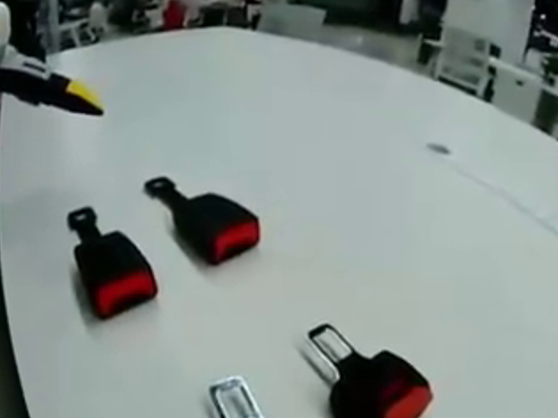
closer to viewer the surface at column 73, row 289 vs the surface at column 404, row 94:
surface at column 73, row 289
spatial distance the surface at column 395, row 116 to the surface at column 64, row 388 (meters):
0.694
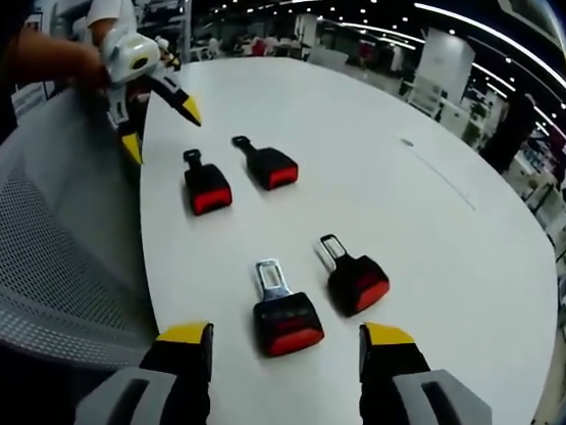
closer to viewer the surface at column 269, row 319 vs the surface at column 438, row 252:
surface at column 269, row 319
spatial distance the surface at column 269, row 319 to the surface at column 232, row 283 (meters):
0.061
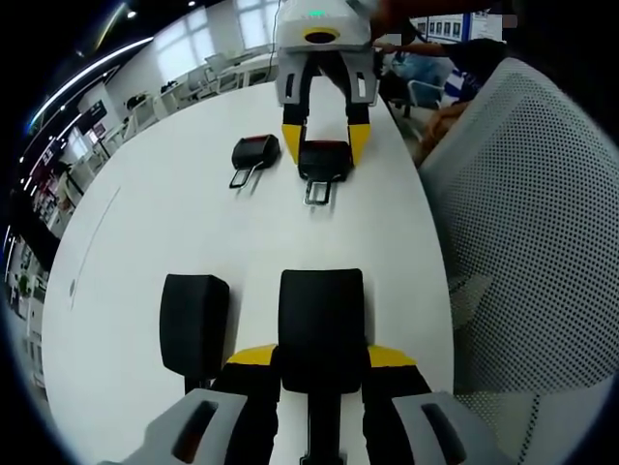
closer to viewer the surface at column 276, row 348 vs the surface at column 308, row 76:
surface at column 276, row 348
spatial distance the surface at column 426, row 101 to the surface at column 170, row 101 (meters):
3.535
